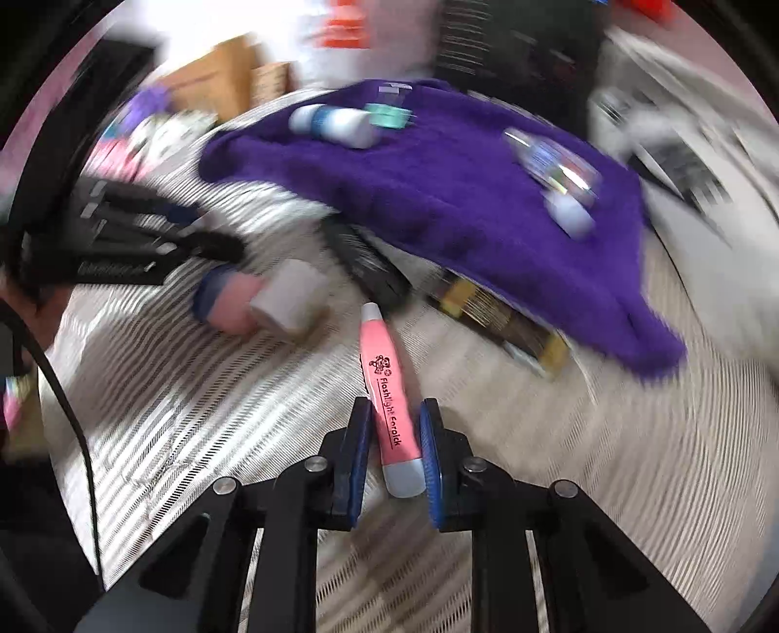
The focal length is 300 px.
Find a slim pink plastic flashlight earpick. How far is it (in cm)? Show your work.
Position in the image: (389, 389)
Endpoints: (372, 403), (406, 396)
Size in the image = sqrt((406 - 372)**2 + (403 - 396)**2) = 35 px
True size ~ 1.4 cm
Distance from the camera = focal length * true size / size in the image = 300 * 1.4 / 35 = 12.0 cm
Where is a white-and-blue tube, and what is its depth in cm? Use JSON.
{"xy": [336, 124], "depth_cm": 21.0}
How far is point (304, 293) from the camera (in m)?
0.134
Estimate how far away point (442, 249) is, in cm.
15.0
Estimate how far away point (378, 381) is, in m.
0.120
